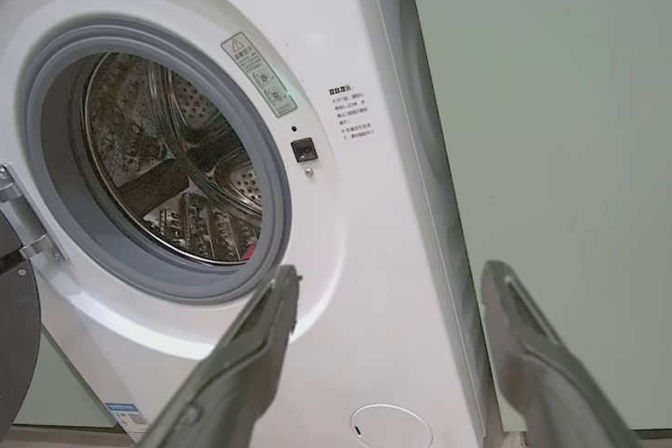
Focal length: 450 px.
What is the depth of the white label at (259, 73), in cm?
39.8
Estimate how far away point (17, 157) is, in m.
0.531
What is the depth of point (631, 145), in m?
0.376
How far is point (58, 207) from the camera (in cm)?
55.2
